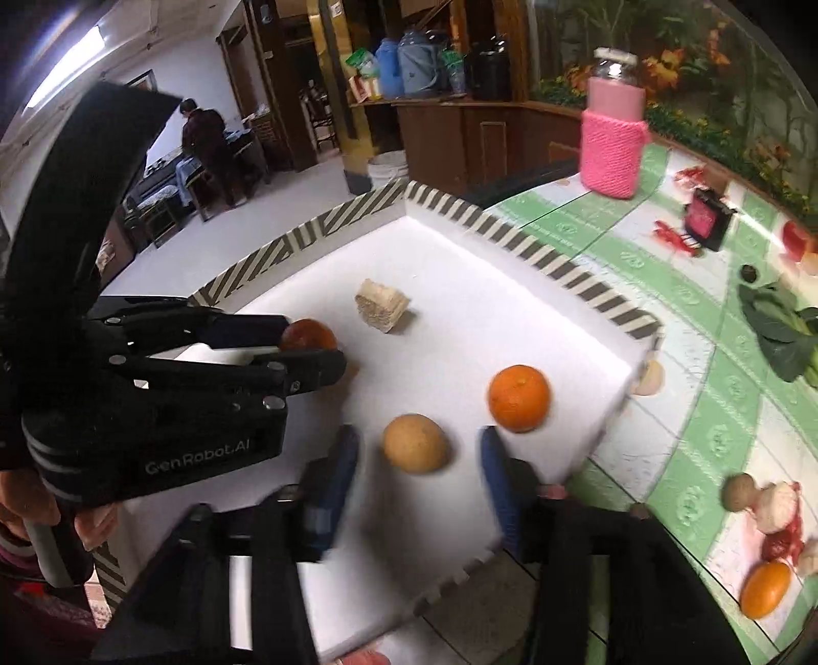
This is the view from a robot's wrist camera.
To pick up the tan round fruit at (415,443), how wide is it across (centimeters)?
Around 2.7 cm

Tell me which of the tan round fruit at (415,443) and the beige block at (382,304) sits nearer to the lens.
The tan round fruit

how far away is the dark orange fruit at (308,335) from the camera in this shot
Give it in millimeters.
Around 155 mm

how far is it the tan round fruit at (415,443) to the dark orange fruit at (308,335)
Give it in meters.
Around 0.078 m

